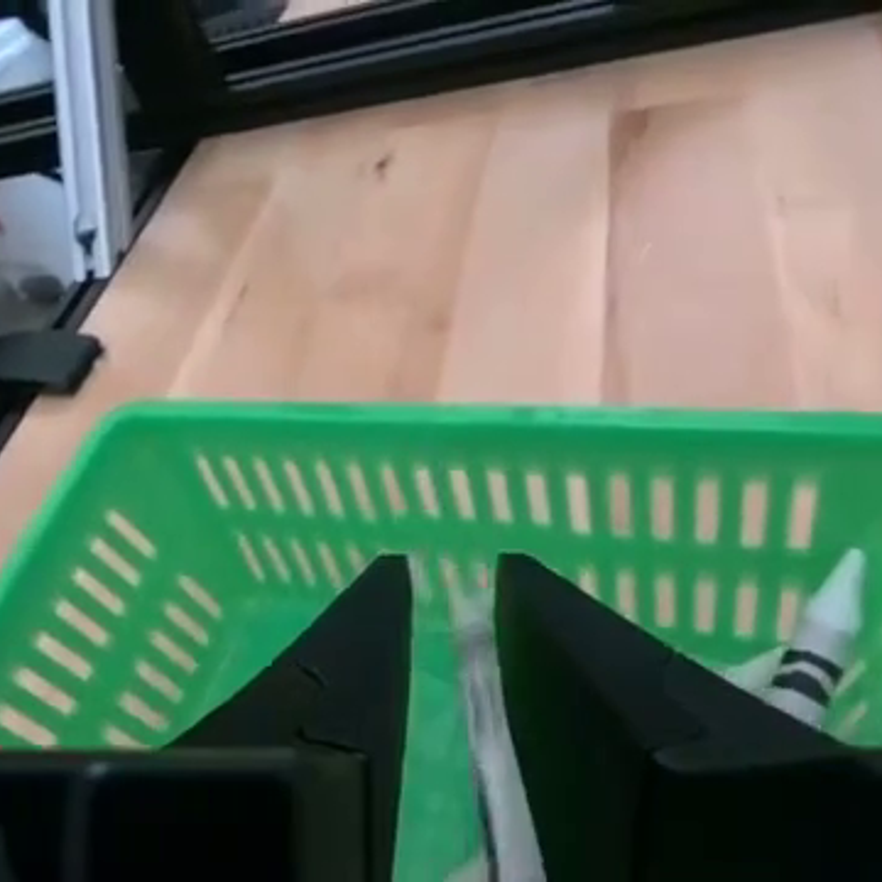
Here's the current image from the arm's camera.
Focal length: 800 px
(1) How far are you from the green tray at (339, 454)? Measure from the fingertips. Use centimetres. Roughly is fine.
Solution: 5 centimeters.
